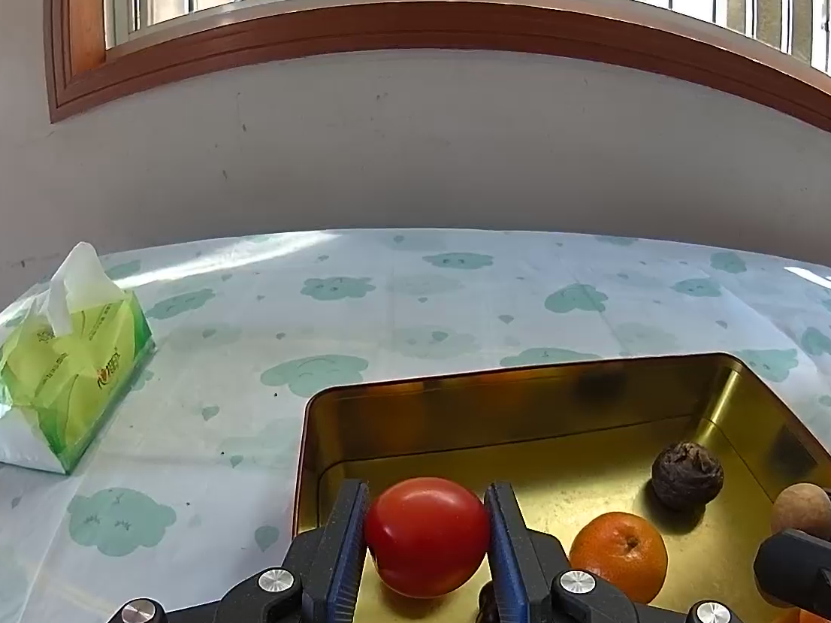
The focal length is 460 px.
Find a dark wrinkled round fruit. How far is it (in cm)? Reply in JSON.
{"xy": [687, 476], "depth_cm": 19.0}
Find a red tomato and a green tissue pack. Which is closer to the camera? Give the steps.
Red tomato: at (424, 527), depth ≈ 10.0 cm
Green tissue pack: at (40, 401), depth ≈ 19.1 cm
Compare the depths: 10.0 < 19.1
Closer: red tomato
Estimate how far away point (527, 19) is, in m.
0.44
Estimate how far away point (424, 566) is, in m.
0.10
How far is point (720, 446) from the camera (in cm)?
23.1
